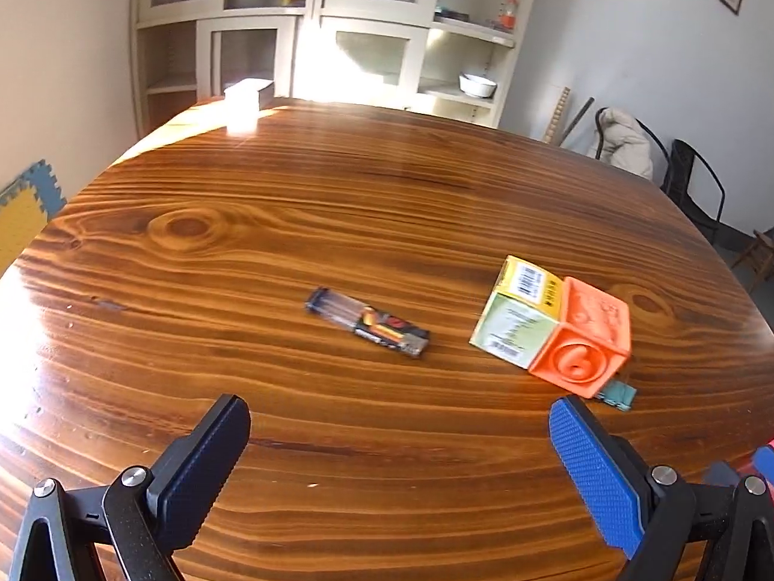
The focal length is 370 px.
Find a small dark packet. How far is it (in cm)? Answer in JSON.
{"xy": [367, 323], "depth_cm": 23.5}
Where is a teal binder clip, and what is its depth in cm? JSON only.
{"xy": [619, 395], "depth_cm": 22.4}
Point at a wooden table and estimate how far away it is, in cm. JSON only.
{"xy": [333, 204], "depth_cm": 35.1}
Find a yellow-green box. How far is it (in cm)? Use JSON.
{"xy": [516, 312], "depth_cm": 21.7}
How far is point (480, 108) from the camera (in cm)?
152.1
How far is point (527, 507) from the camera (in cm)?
17.0
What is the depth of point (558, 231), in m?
0.40
